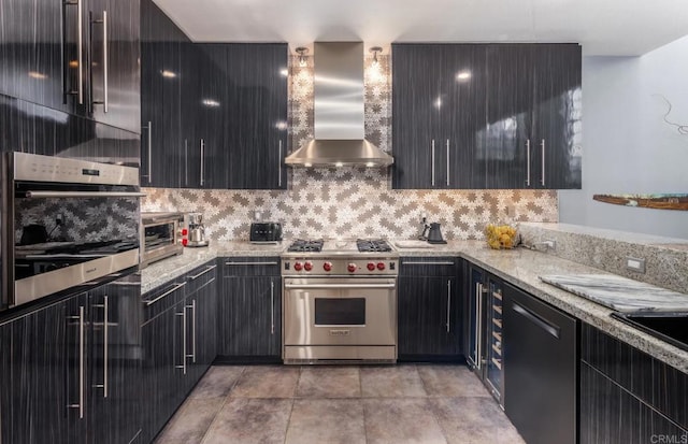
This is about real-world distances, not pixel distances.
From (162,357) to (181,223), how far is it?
1106 millimetres

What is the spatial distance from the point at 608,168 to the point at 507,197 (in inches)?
41.2

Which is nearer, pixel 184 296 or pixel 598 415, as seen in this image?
pixel 598 415

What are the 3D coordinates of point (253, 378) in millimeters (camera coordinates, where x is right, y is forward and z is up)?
(-674, 3076, -1164)

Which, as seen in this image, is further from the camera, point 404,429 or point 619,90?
point 619,90

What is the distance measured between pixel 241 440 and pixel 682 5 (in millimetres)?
3900

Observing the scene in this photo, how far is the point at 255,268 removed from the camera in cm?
328

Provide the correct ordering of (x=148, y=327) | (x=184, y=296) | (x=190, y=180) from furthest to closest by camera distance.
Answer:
(x=190, y=180)
(x=184, y=296)
(x=148, y=327)

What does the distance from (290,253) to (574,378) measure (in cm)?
212

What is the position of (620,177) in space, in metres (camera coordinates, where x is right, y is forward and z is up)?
(2.63, 3.94, 0.42)

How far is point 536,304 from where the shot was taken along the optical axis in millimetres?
1905

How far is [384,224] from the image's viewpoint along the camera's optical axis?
390cm

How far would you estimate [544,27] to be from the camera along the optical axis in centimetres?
317

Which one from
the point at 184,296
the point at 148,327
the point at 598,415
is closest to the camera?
the point at 598,415

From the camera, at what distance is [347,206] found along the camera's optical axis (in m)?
3.89

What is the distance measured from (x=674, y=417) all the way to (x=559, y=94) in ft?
9.77

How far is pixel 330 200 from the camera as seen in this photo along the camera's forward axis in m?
3.89

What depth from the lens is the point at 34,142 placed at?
4.05ft

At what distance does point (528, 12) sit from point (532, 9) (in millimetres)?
53

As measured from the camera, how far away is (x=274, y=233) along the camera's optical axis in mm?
3656

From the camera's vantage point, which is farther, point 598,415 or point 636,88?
point 636,88

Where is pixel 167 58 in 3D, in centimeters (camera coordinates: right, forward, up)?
(-123, 289, 114)

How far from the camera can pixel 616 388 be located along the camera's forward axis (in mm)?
1361
